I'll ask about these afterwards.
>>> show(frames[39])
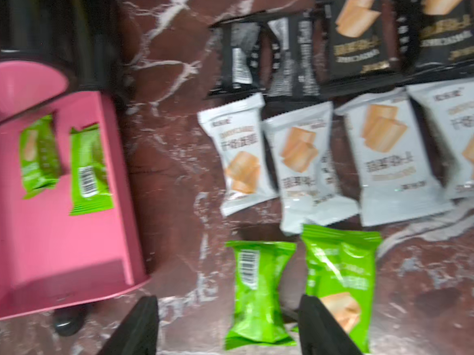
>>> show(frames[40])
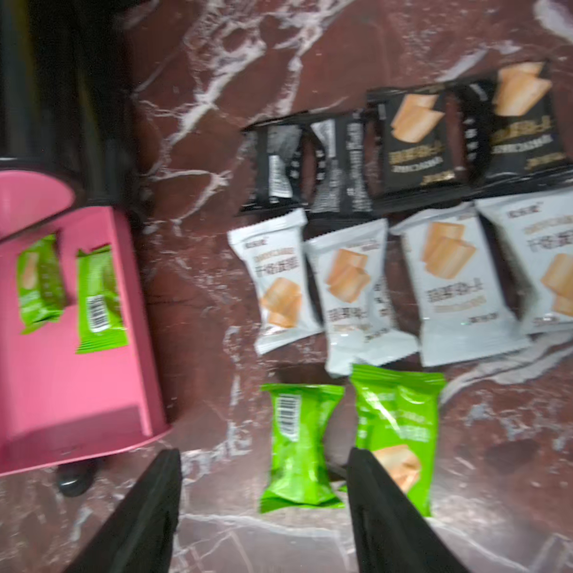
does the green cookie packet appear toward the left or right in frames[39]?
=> right
